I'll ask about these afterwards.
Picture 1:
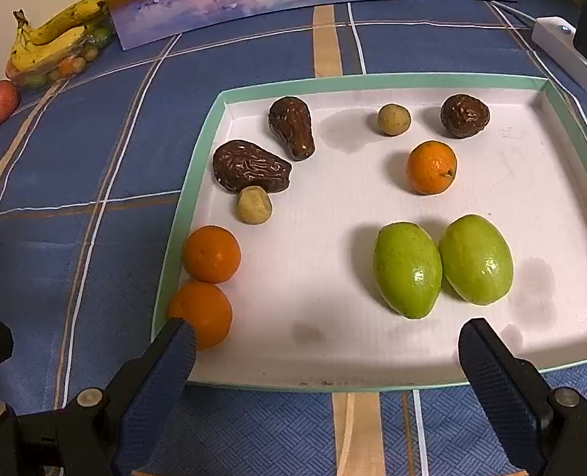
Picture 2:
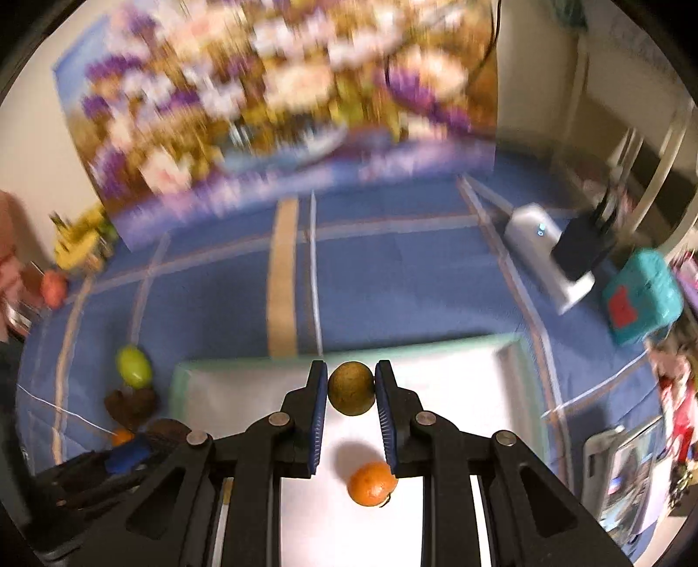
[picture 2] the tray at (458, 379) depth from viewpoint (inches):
7.5
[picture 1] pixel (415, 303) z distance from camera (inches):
6.9
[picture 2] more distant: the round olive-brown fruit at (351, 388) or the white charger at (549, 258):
white charger
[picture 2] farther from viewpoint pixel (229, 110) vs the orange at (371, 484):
pixel (229, 110)
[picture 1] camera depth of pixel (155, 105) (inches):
13.5
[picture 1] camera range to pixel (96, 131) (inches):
13.7
